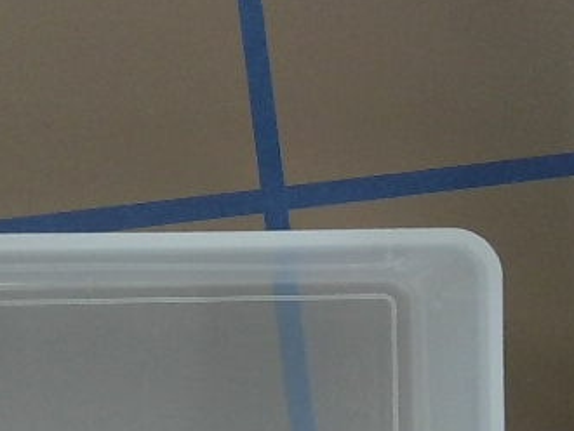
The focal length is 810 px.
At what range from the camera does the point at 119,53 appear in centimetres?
33.6

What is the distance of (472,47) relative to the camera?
0.338 metres

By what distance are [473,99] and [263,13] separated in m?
0.094

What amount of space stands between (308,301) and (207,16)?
12.3 centimetres

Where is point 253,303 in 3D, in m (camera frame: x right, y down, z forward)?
(-0.013, 0.035, 0.324)

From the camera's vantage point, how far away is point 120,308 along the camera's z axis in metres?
0.323

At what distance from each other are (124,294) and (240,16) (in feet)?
0.401

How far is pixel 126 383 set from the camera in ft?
1.049

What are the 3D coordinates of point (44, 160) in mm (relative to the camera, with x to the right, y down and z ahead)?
(-96, -21, 331)

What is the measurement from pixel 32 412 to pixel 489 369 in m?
0.184

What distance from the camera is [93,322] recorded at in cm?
32.3

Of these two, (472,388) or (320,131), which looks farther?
(320,131)

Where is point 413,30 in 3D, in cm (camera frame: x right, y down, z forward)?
(5.3, -7.7, 33.8)

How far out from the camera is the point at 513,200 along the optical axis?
13.00 inches

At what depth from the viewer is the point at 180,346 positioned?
0.322 metres

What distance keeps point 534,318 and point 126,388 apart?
167 millimetres

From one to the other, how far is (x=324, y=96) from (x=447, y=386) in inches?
5.10

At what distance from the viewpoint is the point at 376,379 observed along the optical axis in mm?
321

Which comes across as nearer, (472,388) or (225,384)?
(472,388)

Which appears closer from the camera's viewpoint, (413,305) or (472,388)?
(472,388)

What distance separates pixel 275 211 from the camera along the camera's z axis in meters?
0.329
